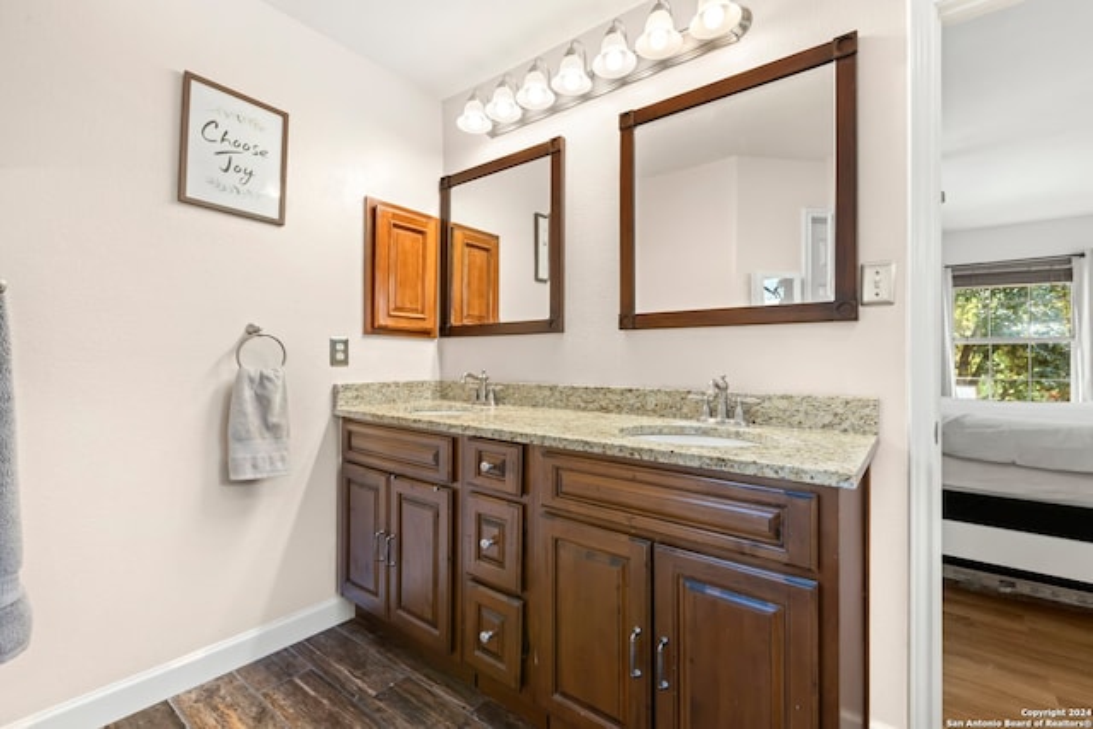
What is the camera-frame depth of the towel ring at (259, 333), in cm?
169.6
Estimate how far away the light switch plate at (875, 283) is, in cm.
131.3
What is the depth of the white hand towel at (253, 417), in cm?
165.6
